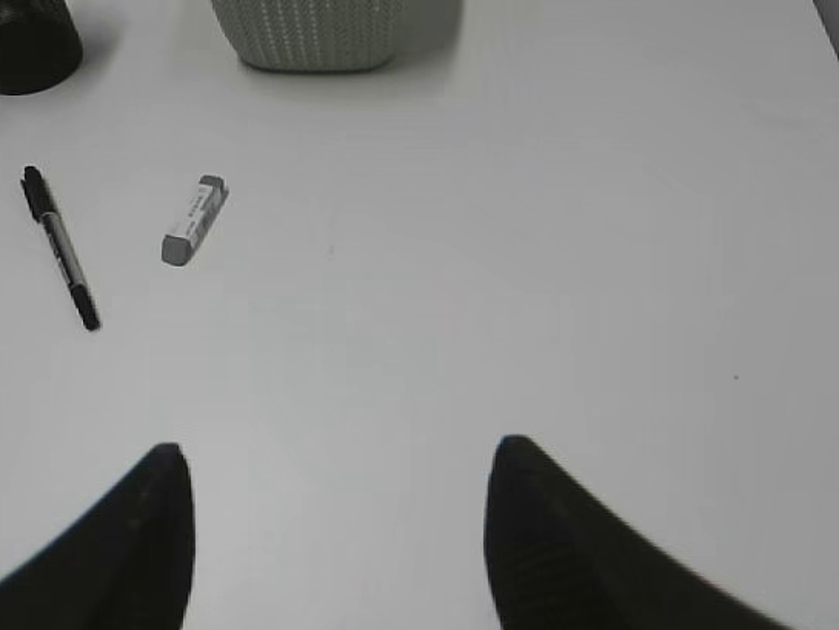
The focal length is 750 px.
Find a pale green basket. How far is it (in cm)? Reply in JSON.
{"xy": [317, 31], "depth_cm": 49.0}
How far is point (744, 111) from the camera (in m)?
0.48
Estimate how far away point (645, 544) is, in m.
0.09
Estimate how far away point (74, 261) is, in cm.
43.9
